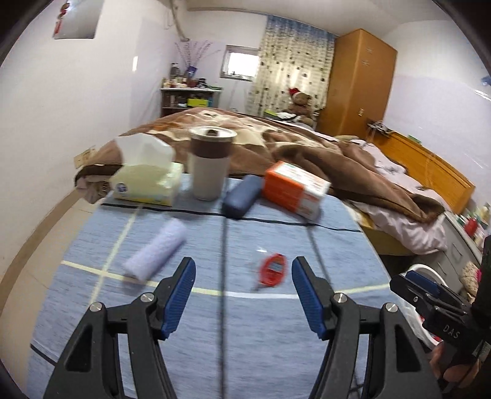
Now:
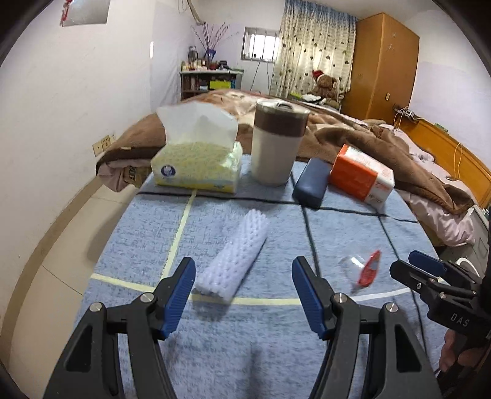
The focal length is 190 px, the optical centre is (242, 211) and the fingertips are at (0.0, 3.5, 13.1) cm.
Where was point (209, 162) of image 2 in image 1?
[150, 181]
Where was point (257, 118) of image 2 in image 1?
[190, 144]
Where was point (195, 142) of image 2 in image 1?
[142, 164]
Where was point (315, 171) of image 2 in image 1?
[245, 186]
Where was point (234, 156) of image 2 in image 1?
[172, 175]
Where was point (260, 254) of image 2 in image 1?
[175, 252]
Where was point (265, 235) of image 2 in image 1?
[181, 239]
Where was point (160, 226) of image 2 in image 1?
[111, 229]
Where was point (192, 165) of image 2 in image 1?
[138, 183]
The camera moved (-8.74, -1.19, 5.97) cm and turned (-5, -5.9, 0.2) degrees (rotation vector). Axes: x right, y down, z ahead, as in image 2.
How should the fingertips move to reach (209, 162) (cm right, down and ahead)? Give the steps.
Match in image 1: (150, 181)
Lens distortion: too large to triangulate
Estimated depth ≈ 25.8 cm
Right of the camera ≈ -4.7 cm
Down from the camera ≈ -6.9 cm
Offset = (right, down, depth) - fingertips = (-4.7, -6.9, 25.8) - (0.0, 3.5, 13.1) = (-4.7, -10.4, 12.7) cm
Between the fingers? no
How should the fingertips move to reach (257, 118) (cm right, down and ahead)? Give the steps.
Match in image 1: (190, 144)
Lens distortion: too large to triangulate
Estimated depth ≈ 25.8 cm
Right of the camera ≈ 2.3 cm
Down from the camera ≈ -14.0 cm
Offset = (right, down, depth) - fingertips = (2.3, -14.0, 25.8) - (0.0, 3.5, 13.1) = (2.3, -17.5, 12.7) cm
Between the fingers? no
